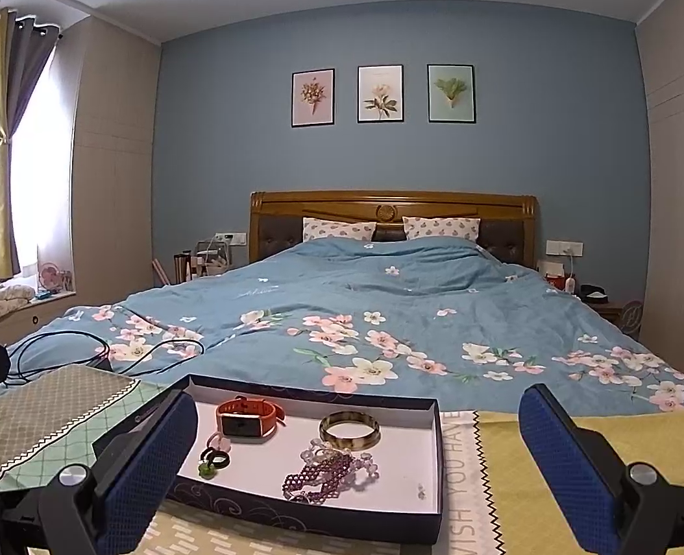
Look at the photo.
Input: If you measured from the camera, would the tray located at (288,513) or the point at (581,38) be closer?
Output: tray located at (288,513)
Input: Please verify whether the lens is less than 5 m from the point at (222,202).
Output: yep
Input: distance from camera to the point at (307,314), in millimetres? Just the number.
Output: 1005
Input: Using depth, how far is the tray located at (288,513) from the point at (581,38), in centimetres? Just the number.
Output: 299.7
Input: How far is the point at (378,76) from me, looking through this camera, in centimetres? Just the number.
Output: 237.4
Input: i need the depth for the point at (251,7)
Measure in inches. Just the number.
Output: 91.6
